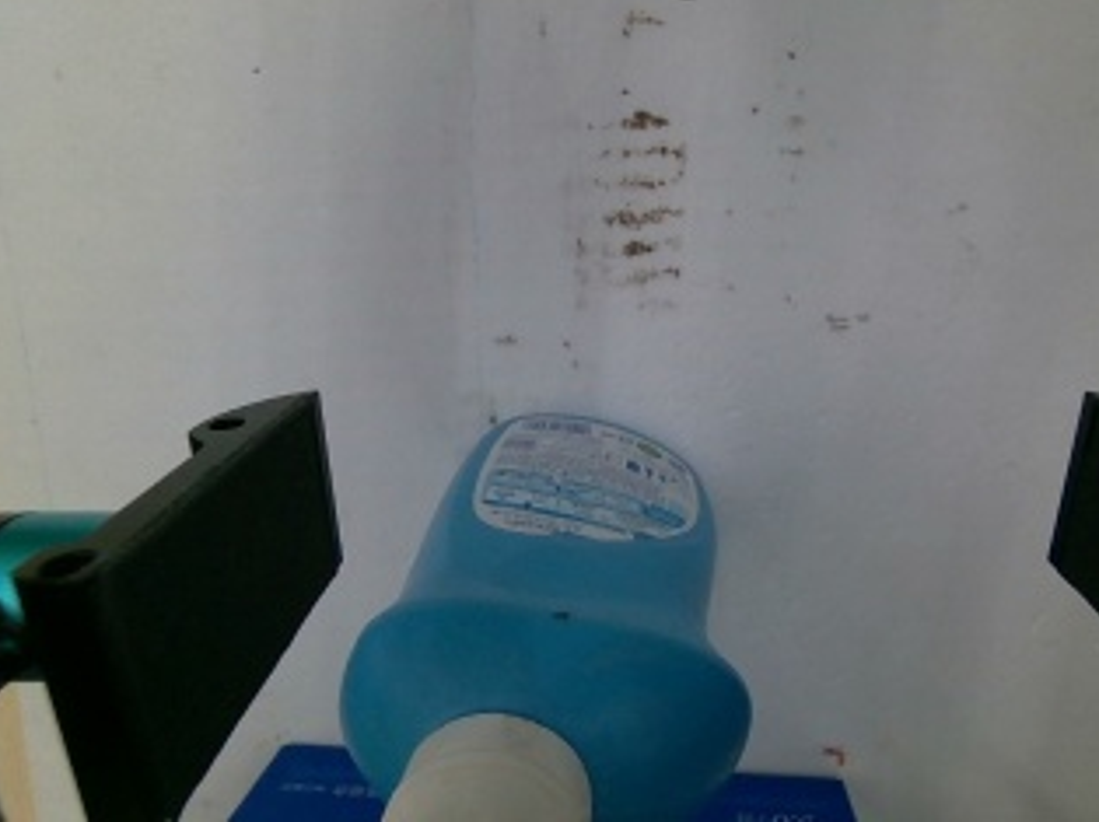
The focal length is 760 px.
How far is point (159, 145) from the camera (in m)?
0.278
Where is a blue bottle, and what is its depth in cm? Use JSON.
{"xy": [540, 687], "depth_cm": 13.3}
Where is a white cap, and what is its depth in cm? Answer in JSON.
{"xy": [495, 771], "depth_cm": 11.6}
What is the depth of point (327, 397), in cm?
29.8
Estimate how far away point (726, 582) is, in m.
0.313
